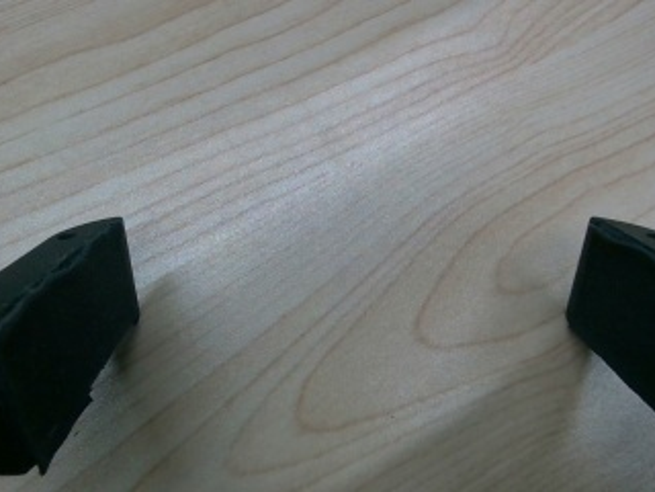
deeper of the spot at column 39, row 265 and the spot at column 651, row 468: The spot at column 651, row 468
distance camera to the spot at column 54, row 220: 10.4 cm
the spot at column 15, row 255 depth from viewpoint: 10.1 cm
